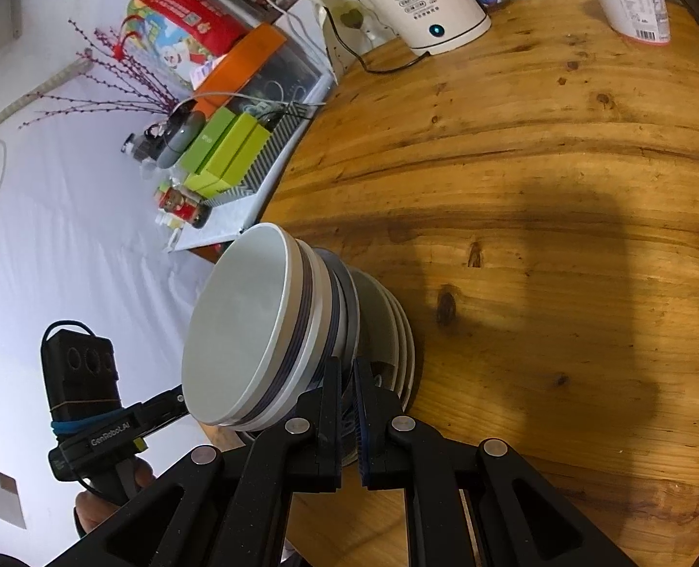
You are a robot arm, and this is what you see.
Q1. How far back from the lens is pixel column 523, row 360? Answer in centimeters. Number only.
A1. 13.7

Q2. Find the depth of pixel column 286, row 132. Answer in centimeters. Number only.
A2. 53.1

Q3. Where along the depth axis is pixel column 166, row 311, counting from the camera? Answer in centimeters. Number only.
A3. 102.1

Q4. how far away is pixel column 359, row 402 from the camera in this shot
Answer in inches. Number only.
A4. 3.5

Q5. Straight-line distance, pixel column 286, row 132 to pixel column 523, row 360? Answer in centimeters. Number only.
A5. 56.6

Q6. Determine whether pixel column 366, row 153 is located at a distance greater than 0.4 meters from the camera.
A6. No.

